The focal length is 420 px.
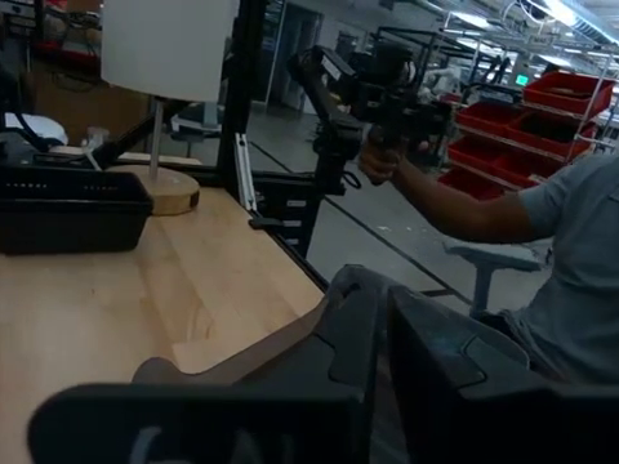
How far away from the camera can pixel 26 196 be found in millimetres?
536

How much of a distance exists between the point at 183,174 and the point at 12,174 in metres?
0.249

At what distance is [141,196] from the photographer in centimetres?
55.2

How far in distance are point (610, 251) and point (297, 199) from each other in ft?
1.931

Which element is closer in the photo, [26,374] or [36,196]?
[26,374]

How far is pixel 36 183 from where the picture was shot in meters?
0.543

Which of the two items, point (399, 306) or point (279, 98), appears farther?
point (279, 98)

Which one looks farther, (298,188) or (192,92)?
(298,188)

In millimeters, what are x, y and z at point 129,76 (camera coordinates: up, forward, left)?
(205, 573, 236)

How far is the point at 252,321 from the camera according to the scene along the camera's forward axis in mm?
448

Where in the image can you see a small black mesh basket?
(62,205)

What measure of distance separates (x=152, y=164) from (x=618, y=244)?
0.689 meters

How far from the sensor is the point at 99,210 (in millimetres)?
483

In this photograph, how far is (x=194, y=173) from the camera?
0.816 metres

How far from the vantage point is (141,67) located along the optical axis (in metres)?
0.570

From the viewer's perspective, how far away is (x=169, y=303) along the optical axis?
44.6 cm

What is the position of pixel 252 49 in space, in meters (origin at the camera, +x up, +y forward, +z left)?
(0.321, 0.747, 0.099)

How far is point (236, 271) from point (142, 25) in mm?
339
